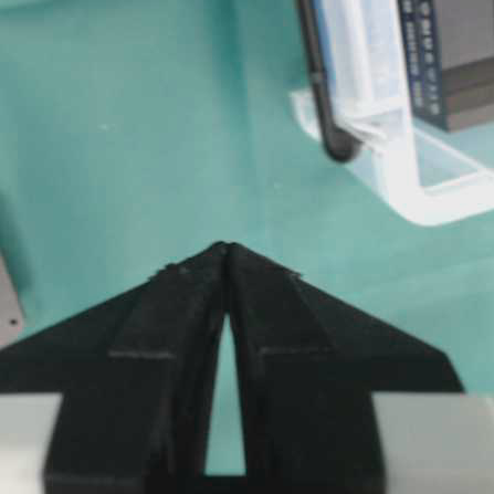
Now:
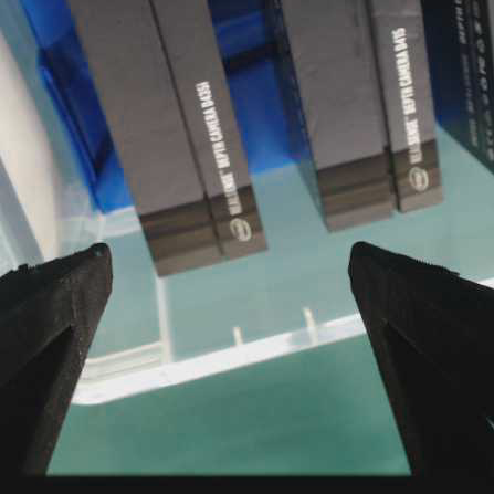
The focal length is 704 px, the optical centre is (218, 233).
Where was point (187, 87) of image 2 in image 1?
out of view
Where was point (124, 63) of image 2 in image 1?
out of view
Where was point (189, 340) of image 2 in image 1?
out of view
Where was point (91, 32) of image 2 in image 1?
out of view
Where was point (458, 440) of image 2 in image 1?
on the gripper
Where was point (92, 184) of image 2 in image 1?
hidden
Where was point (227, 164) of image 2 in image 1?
out of view
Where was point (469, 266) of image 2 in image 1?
out of view
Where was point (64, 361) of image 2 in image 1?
on the gripper
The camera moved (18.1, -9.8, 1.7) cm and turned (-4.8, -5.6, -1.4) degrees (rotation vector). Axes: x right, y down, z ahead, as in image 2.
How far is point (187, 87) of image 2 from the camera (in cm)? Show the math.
In image 1: out of view, so can't triangulate
Depth ≈ 28.7 cm
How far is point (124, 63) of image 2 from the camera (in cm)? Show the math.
In image 1: out of view, so can't triangulate
Depth ≈ 28.0 cm
